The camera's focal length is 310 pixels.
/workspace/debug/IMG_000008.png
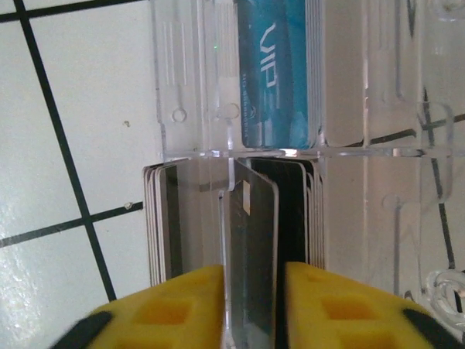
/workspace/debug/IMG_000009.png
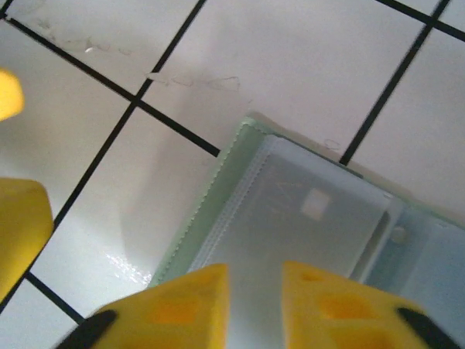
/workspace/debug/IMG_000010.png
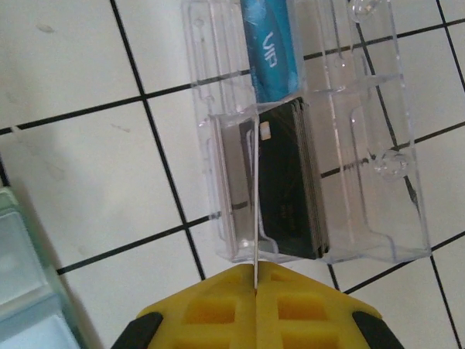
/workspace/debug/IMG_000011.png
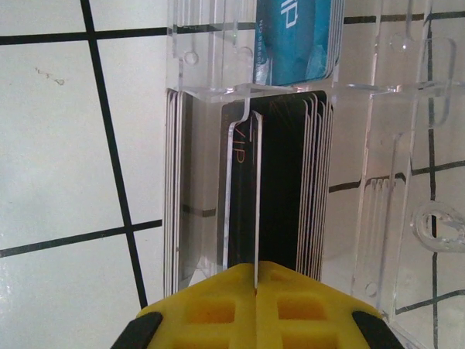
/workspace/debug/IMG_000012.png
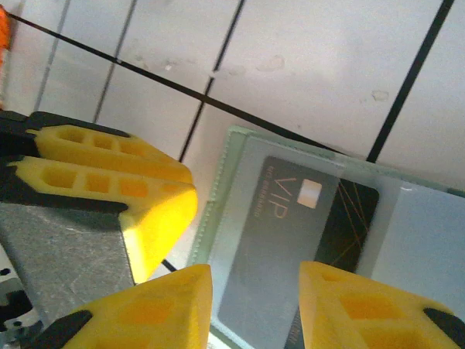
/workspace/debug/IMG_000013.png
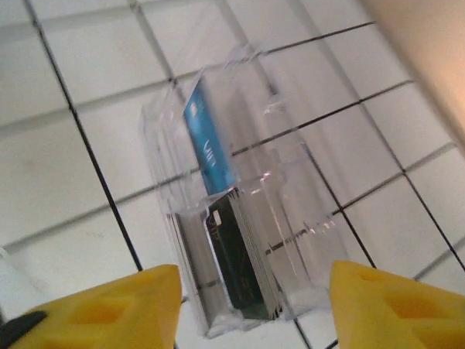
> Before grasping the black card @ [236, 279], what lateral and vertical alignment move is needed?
Left 0.4 inches and down 3.8 inches
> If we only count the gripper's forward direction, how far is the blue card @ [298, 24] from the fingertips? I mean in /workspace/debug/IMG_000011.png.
2.3 inches
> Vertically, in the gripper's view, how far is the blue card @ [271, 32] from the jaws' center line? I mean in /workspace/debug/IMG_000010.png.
Up 2.5 inches
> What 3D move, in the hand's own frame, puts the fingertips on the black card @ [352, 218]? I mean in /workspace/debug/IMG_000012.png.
Right 1.5 inches, up 0.0 inches and forward 1.2 inches
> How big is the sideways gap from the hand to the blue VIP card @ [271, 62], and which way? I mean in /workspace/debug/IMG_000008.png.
Right 0.2 inches
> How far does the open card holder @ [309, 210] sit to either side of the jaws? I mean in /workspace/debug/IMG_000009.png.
Right 0.9 inches
